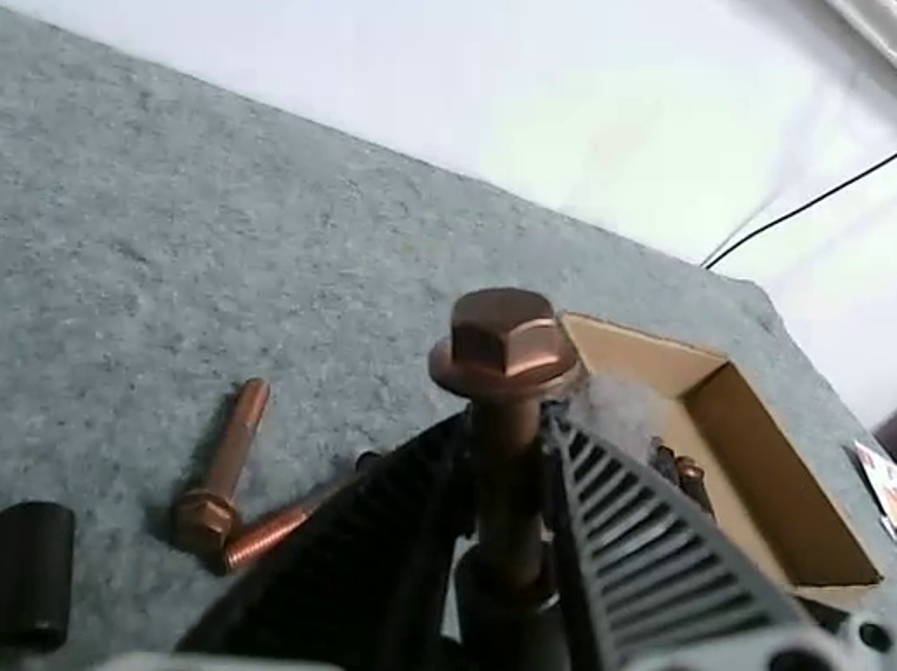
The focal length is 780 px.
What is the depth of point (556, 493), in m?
0.115
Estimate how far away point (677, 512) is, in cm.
10.6
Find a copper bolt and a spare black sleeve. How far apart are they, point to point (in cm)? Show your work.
Copper bolt: pixel (505, 345), depth ≈ 11.5 cm
Spare black sleeve: pixel (23, 571), depth ≈ 18.6 cm
Difference in the image plane ≈ 13.0 cm
Depth difference = 18.6 - 11.5 = 7.1 cm
Straight-line distance = √(difference in the image plane² + depth difference²) = √(13.0² + 7.1²) = 14.8 cm
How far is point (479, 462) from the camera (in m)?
0.123
